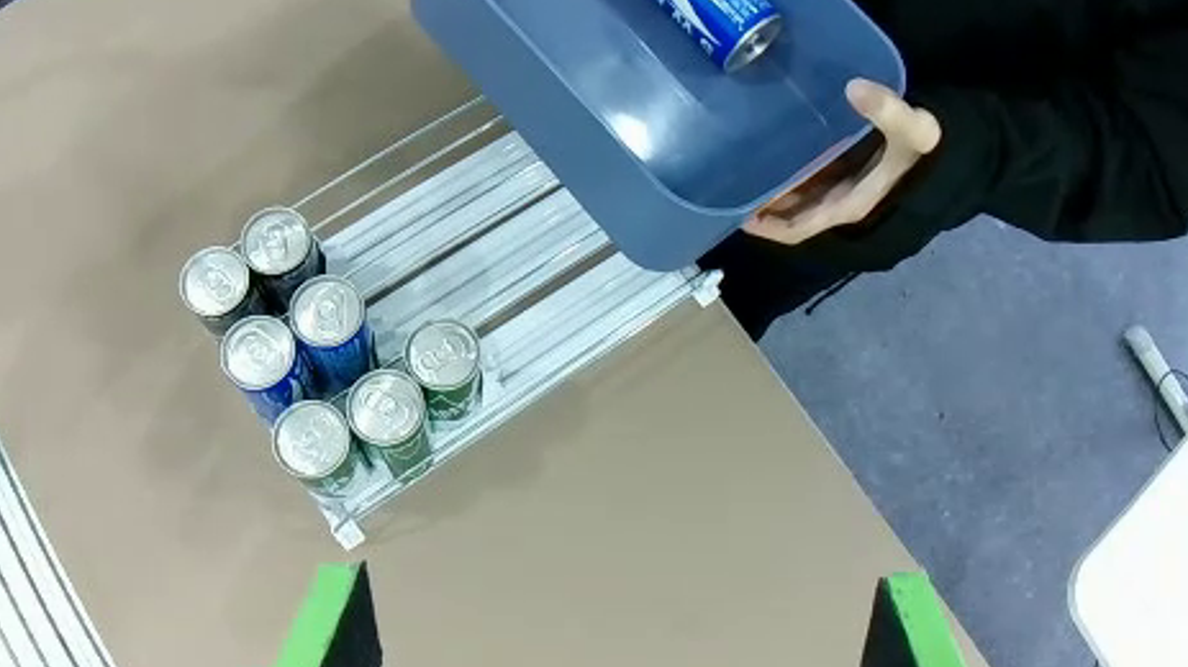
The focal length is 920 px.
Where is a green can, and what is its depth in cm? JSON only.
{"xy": [442, 350], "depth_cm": 61.4}
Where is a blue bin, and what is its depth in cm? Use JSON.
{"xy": [647, 85], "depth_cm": 59.1}
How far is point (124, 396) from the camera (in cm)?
70.4
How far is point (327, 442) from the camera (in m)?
0.579
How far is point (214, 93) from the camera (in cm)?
80.0
